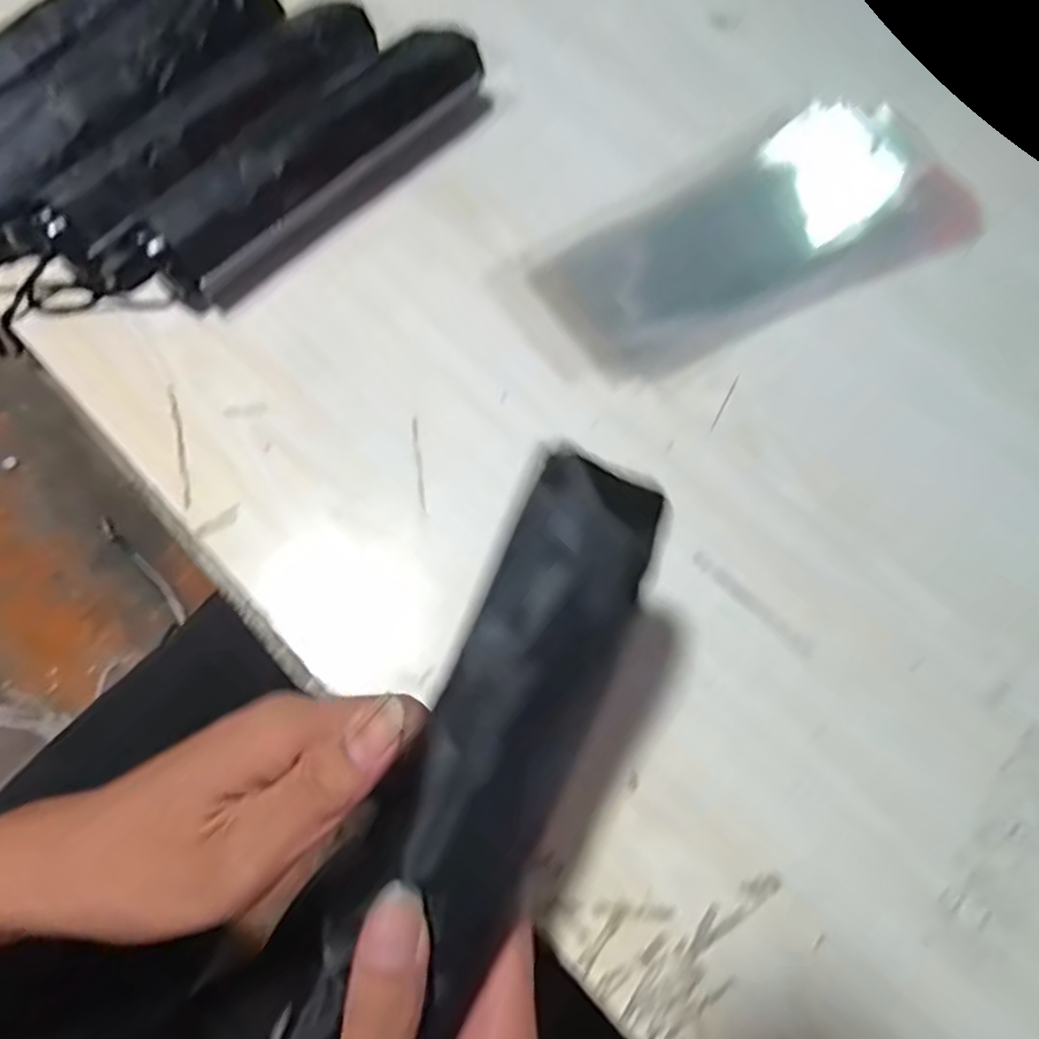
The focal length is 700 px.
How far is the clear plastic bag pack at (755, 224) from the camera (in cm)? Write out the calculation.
Endpoints: (553, 313), (931, 149)
Real span ≈ 26.6 cm
Span in pixels = sqrt((931 - 553)^2 + (313 - 149)^2) = 412 px
Distance = focal length * real span / span in pixels = 700 * 26.6 / 412 = 45.2 cm
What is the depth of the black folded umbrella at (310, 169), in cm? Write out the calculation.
Endpoints: (160, 273), (460, 31)
Real span ≈ 23.4 cm
Span in pixels = sqrt((460 - 160)^2 + (273 - 31)^2) = 385 px
Distance = focal length * real span / span in pixels = 700 * 23.4 / 385 = 42.5 cm
